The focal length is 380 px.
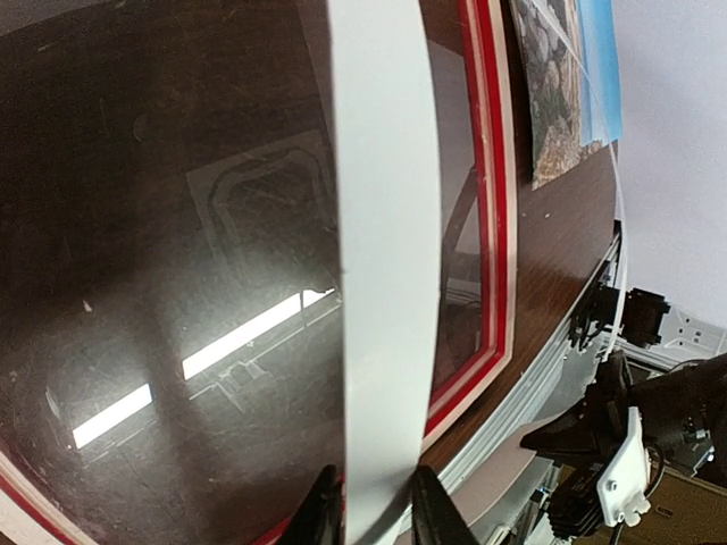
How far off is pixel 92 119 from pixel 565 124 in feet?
1.281

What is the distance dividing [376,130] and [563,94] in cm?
35.8

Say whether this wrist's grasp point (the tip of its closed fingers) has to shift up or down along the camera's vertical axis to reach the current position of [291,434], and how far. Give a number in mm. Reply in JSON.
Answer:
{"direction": "down", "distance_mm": 25}

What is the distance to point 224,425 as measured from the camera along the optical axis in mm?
156

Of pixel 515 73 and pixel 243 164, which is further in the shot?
pixel 515 73

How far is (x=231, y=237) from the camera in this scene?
14.0 cm

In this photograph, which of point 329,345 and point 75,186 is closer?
point 75,186

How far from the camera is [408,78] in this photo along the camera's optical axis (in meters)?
0.068

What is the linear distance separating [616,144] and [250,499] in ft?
2.323

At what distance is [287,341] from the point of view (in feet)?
0.562

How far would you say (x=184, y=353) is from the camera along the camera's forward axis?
0.136m

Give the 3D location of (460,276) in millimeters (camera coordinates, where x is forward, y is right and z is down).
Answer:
(259, 60, -5)

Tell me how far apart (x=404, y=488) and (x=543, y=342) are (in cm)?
41.6

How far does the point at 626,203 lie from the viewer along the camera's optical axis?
633 mm

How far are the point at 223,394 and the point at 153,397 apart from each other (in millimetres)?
32

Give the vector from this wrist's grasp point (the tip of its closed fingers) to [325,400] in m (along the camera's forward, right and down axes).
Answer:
(0.104, -0.027, 0.009)

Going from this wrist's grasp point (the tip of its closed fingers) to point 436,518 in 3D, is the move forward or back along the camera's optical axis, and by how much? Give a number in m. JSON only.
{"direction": "back", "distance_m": 0.026}

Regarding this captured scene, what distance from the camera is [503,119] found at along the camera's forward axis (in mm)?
225

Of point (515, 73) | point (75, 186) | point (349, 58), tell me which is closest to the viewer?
point (349, 58)

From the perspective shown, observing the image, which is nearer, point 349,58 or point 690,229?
point 349,58

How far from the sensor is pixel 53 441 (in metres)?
0.101

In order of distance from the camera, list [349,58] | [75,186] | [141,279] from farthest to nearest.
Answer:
[141,279] > [75,186] > [349,58]

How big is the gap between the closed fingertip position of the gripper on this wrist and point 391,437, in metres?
0.022

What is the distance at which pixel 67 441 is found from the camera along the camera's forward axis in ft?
0.345

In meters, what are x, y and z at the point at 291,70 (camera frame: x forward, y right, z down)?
(0.137, -0.033, -0.087)

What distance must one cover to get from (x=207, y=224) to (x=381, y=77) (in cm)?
9.3

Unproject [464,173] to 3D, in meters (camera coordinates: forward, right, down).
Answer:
(0.232, 0.058, -0.071)
